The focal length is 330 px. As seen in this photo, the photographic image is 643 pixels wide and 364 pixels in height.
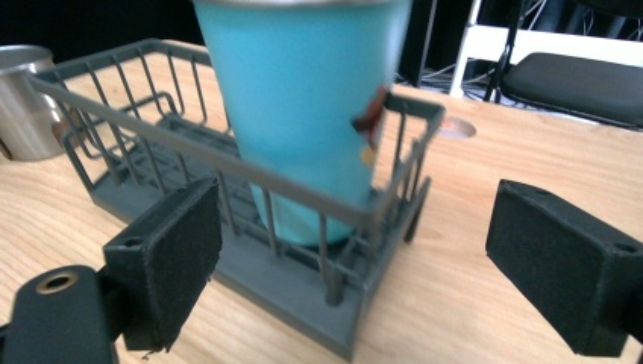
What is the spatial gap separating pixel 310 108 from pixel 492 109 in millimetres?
347

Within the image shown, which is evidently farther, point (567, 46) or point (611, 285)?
point (567, 46)

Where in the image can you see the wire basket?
(250, 251)

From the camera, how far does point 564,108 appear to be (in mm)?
832

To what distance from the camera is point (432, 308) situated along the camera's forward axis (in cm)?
19.0

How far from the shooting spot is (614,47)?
4.231ft

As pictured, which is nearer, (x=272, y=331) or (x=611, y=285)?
(x=611, y=285)

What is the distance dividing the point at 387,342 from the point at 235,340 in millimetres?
81

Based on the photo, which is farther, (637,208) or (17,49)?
(17,49)

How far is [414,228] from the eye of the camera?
21.9cm

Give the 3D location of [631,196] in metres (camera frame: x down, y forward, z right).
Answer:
(0.012, 0.266, 0.252)

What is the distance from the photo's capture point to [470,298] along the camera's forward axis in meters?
0.20

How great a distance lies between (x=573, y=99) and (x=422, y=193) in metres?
0.87

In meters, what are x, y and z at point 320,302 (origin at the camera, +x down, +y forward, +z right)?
(0.064, 0.173, 0.000)

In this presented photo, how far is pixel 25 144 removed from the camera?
11.60 inches

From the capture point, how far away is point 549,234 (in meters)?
0.07

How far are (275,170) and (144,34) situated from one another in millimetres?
1454

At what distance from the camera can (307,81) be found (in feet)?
0.36
